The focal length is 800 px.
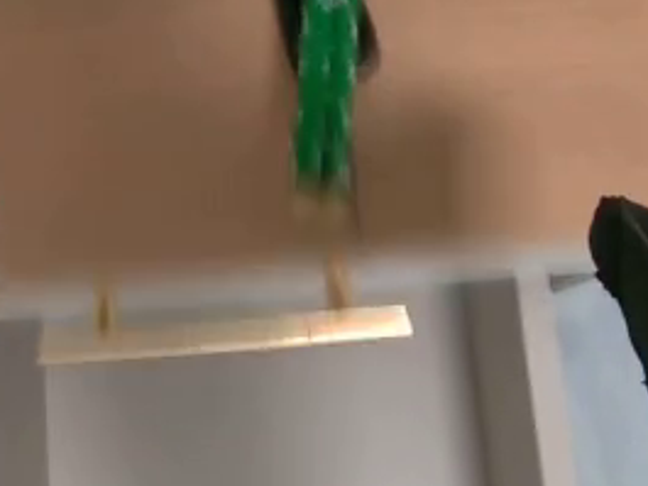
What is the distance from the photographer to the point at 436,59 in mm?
216

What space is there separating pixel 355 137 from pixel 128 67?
6.6cm

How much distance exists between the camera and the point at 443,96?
21.5cm

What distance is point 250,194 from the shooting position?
211mm

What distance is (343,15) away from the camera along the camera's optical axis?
209 mm

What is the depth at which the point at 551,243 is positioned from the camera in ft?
0.69

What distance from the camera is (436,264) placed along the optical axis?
0.690 ft

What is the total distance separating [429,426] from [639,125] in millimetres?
397

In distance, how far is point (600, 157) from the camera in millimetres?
214

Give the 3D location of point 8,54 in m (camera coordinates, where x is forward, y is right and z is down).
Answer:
(0.216, -0.089, -0.053)

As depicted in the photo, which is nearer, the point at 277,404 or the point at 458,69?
the point at 458,69

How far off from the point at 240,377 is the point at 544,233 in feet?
1.34

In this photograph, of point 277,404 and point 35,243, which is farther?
point 277,404

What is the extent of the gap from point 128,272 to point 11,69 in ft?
0.22

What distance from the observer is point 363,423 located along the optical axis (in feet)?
1.91

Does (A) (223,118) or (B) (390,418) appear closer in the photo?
(A) (223,118)

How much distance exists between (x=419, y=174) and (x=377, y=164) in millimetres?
11

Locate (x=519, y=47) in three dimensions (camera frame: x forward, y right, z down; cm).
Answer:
(21.6, 5.1, -5.2)

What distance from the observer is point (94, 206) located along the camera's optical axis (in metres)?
0.21

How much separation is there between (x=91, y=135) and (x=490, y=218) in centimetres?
10.8

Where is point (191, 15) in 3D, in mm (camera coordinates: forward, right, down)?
(219, -37, -63)
